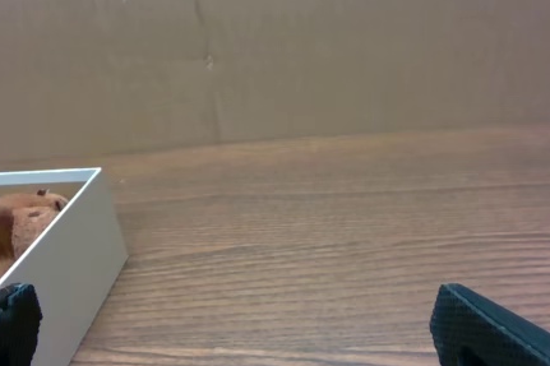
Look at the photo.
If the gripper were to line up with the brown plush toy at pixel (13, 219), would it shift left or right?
Left

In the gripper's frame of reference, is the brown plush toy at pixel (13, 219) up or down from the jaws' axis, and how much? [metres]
Down: 0.100 metres

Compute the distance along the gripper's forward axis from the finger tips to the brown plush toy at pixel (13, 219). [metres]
Roughly 0.188 metres

